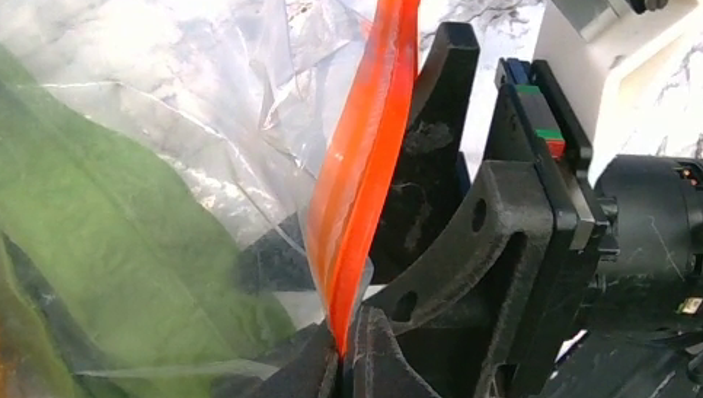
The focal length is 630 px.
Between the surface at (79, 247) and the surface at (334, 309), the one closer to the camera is the surface at (334, 309).
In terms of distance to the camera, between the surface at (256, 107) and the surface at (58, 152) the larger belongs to the surface at (256, 107).
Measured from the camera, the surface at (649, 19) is 13.9 cm away.
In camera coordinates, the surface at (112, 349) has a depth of 21.2 cm.
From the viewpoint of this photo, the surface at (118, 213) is 21.6 cm away.
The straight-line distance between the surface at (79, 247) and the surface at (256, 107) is 10.6 cm.
